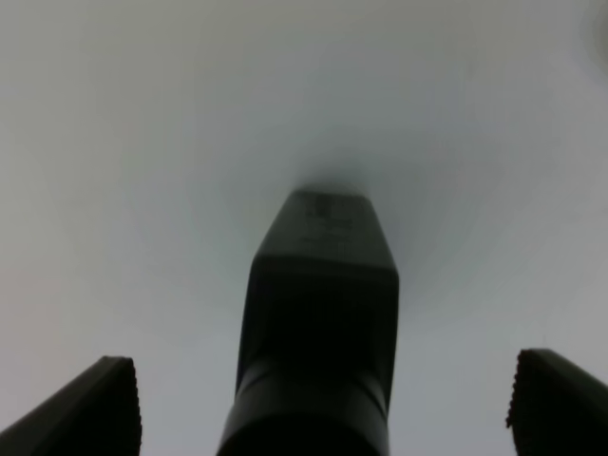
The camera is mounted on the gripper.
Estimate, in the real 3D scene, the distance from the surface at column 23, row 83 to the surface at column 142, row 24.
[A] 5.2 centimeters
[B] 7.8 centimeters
A

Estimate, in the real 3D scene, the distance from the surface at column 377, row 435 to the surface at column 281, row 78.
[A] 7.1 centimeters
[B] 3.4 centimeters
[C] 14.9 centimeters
C

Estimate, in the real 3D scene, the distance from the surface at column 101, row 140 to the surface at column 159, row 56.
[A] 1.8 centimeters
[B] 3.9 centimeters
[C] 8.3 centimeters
B

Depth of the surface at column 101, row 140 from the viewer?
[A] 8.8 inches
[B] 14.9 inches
A

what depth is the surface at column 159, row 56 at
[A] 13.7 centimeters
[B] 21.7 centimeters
B

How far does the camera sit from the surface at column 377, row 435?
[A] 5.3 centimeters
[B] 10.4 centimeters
B

